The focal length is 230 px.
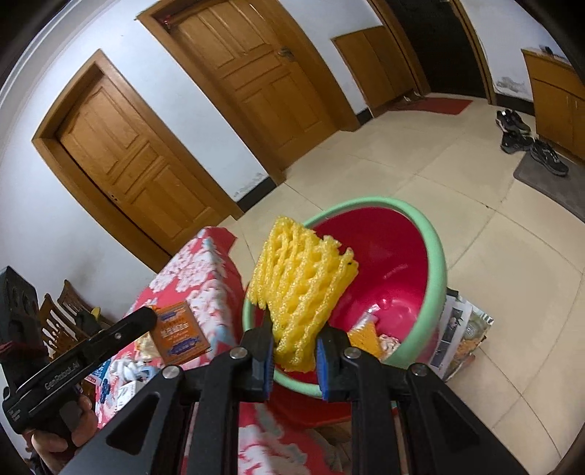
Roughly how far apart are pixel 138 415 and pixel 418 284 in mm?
393

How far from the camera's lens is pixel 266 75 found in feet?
4.851

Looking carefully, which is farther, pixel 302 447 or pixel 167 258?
pixel 167 258

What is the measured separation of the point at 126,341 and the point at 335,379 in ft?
0.459

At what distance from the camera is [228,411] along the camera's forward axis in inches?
1.98

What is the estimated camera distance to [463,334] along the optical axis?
29.7 centimetres

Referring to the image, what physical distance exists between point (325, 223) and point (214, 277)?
19.0 cm

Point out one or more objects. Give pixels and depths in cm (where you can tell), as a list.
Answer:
- orange carton (181, 334): 15.2 cm
- yellow foam net (300, 281)

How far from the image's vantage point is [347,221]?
313 mm

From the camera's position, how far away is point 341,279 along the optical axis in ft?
0.314

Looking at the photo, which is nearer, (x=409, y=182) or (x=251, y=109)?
(x=409, y=182)

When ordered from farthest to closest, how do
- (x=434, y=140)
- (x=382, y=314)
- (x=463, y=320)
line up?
(x=434, y=140)
(x=382, y=314)
(x=463, y=320)

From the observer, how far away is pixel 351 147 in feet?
5.214

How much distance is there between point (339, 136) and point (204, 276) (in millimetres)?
1968

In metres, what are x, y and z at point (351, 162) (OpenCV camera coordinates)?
(0.407, -0.638, 1.444)

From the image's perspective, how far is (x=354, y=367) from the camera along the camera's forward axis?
7.1 centimetres

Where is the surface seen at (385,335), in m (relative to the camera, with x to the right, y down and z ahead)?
(0.164, 0.144, 0.357)

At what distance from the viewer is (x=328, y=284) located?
9.6cm
